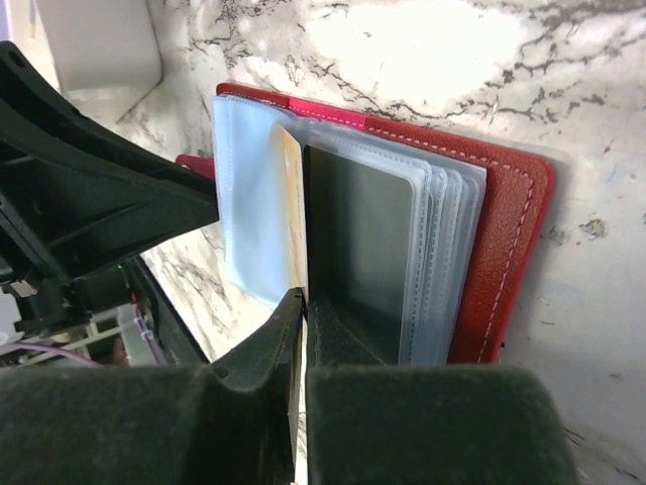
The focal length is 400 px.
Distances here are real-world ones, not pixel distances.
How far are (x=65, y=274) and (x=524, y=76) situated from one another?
0.677 feet

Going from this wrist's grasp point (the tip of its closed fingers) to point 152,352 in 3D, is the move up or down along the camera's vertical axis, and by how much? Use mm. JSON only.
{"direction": "down", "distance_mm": 147}

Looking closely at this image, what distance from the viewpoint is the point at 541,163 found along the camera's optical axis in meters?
0.085

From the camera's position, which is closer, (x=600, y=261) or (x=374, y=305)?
(x=600, y=261)

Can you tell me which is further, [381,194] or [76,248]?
[76,248]

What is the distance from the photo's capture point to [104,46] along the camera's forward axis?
0.738ft

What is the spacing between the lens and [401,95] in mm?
112

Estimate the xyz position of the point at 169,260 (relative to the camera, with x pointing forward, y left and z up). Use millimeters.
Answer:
(383, 153, -14)

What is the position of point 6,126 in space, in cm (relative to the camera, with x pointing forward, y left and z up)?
(15.6, 12.7, 4.7)

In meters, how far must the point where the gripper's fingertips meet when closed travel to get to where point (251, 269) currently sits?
0.062

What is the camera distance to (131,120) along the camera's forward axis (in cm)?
34.8

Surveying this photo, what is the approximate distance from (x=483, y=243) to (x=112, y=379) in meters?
0.090

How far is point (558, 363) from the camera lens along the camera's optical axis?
0.317 ft

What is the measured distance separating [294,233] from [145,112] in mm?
222

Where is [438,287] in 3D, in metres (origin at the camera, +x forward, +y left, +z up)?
(0.105, -0.030, -0.011)

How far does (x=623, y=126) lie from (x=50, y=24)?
25.8 centimetres

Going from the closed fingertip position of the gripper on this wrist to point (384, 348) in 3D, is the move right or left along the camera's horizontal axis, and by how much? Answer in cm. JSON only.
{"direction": "right", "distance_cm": 2.4}

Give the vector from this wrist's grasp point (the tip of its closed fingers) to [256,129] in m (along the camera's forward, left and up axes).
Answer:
(0.016, 0.023, 0.068)

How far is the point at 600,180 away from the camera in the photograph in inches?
3.10

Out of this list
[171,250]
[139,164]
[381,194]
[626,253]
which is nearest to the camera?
[626,253]

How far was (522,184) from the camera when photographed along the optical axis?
89 millimetres

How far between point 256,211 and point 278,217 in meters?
0.016

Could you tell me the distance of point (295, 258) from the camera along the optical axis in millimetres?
162

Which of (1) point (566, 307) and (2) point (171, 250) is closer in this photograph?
(1) point (566, 307)

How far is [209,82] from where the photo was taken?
0.205 m

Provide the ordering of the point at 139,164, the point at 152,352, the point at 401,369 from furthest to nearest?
the point at 152,352 → the point at 139,164 → the point at 401,369

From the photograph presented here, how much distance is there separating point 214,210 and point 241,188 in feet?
0.108
